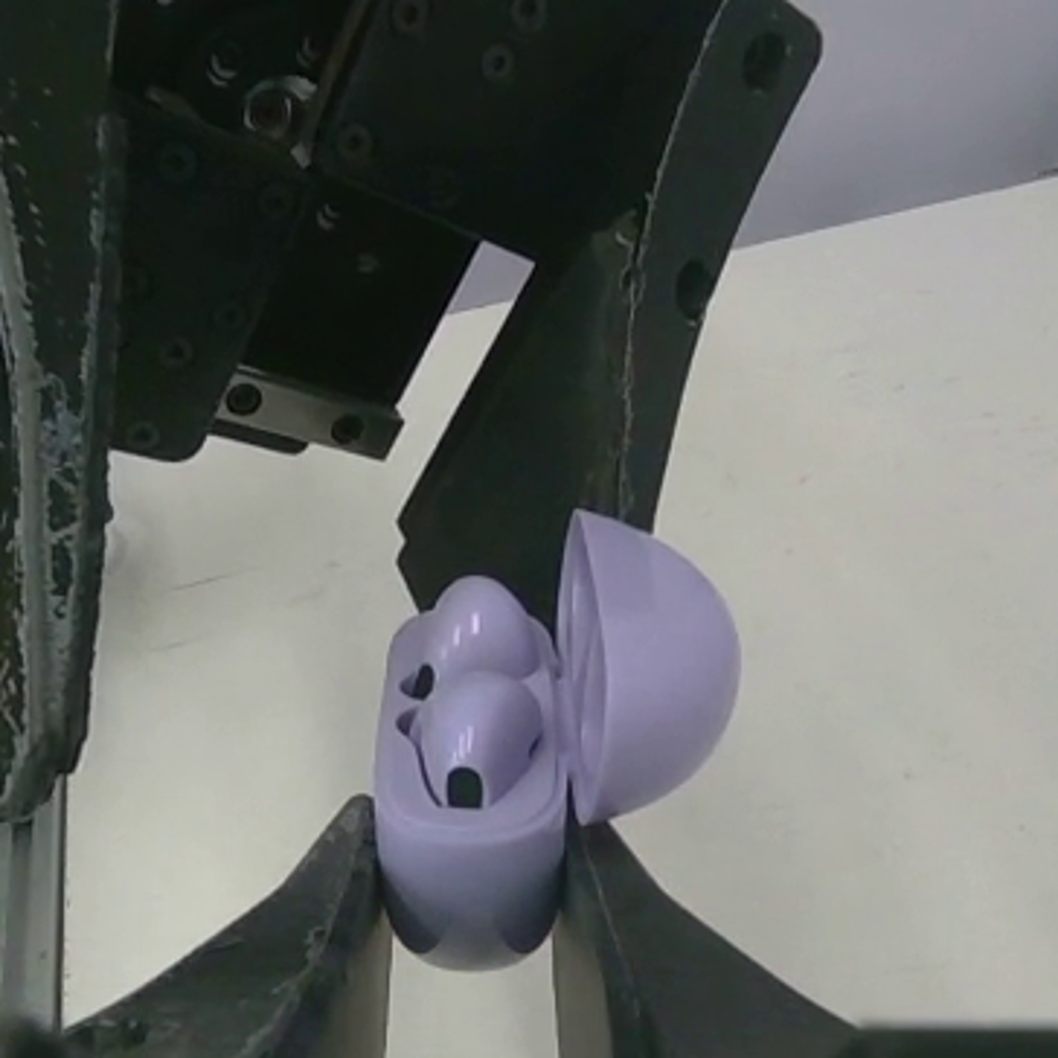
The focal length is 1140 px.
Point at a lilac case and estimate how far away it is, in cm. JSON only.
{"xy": [635, 693], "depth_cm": 10.9}
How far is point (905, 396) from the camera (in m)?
0.572
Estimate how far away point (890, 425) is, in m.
0.557
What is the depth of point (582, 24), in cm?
15.9
